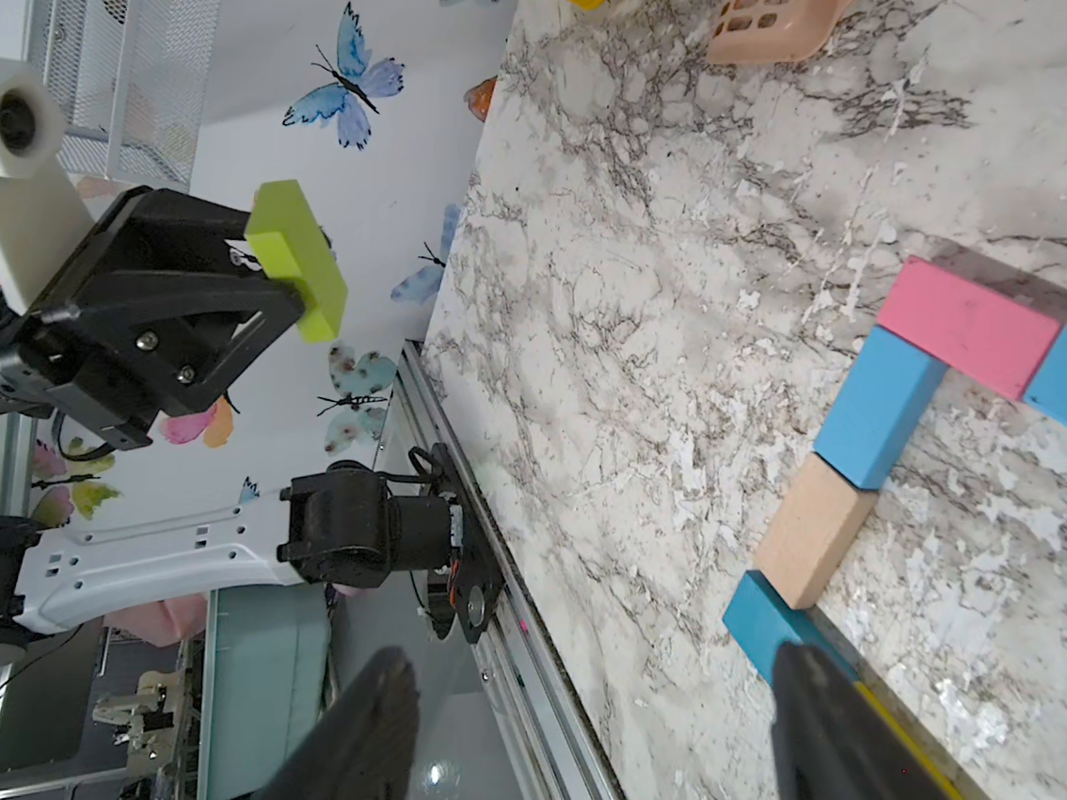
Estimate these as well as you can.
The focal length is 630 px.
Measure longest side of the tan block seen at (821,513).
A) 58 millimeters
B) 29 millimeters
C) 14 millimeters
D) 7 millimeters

A)

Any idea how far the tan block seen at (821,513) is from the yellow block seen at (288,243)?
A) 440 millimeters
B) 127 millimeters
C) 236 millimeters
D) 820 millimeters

C)

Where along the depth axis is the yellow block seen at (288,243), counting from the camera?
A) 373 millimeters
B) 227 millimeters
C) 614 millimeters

B)

